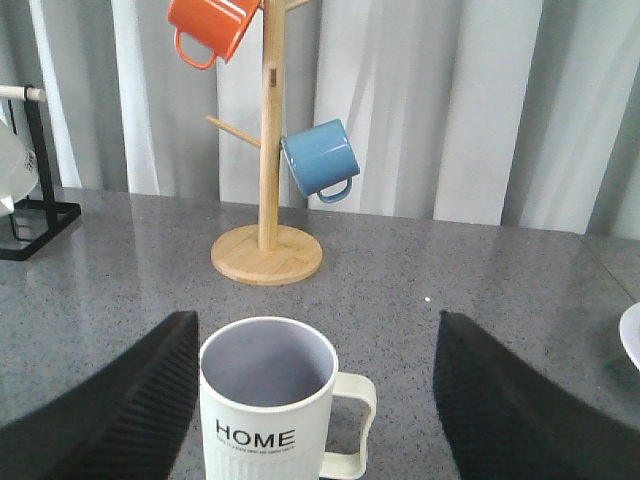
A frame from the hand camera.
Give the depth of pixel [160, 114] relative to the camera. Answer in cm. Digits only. 70.3
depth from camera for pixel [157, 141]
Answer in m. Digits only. 0.709
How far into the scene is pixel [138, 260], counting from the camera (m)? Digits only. 0.566
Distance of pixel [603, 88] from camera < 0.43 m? No.
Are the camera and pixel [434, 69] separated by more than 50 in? No.
